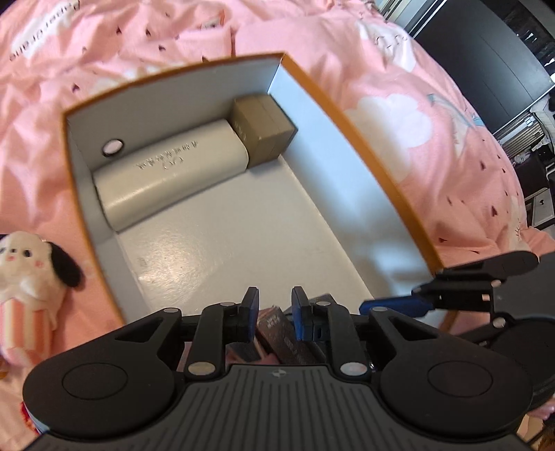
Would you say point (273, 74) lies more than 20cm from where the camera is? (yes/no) Yes.
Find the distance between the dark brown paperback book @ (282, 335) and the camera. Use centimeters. 18.4cm.
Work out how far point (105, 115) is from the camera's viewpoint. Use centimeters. 16.1cm.
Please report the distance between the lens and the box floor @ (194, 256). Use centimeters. 24.1cm.
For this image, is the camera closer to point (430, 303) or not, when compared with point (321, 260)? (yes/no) Yes.
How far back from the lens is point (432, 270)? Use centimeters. 19.8cm.
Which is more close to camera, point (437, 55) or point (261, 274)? Point (261, 274).
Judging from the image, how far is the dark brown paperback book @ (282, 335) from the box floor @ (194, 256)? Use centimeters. 11.5cm.
